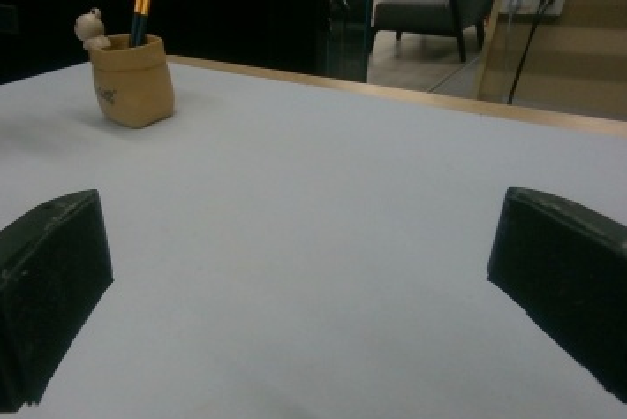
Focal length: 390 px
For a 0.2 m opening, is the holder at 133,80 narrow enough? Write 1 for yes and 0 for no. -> 1
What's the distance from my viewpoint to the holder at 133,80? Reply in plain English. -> That's 0.366 m.
